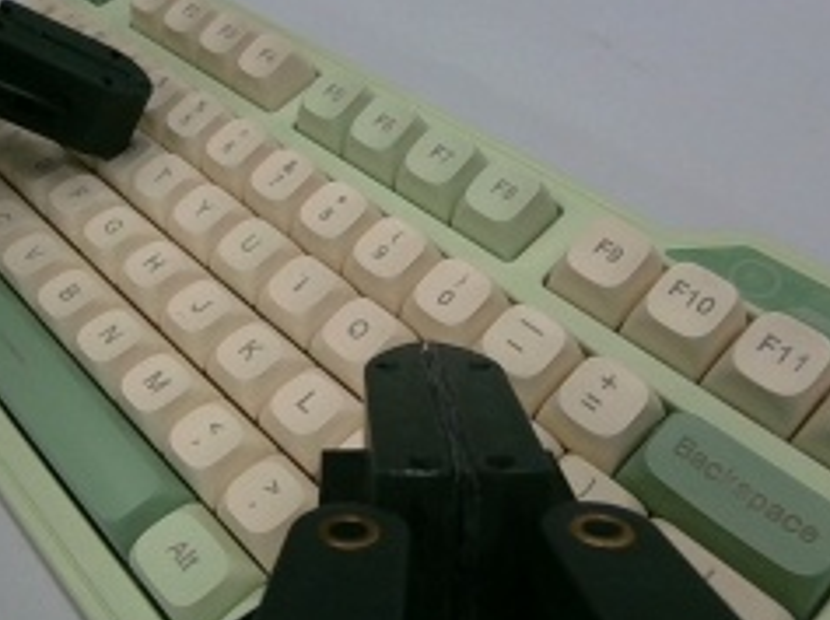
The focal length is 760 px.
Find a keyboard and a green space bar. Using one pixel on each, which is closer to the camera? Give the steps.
Keyboard: pixel (141, 306), depth ~ 17.9 cm
Green space bar: pixel (117, 474), depth ~ 15.2 cm
Compare the depths: 15.2 < 17.9
Closer: green space bar
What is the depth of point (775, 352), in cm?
13.7
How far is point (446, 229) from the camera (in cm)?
17.7
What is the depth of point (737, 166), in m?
0.22
